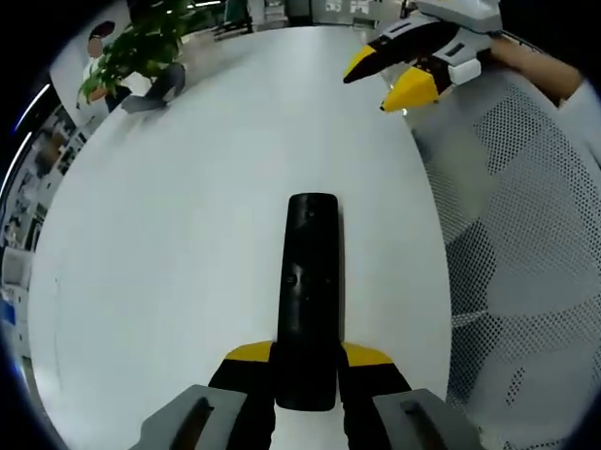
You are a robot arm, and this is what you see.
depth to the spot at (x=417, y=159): 7.4 in
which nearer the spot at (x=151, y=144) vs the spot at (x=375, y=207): The spot at (x=375, y=207)
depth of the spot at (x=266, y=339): 5.0 in
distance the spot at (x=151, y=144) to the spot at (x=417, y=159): 15.3 in
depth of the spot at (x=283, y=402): 3.3 in
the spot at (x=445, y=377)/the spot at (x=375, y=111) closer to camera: The spot at (x=445, y=377)
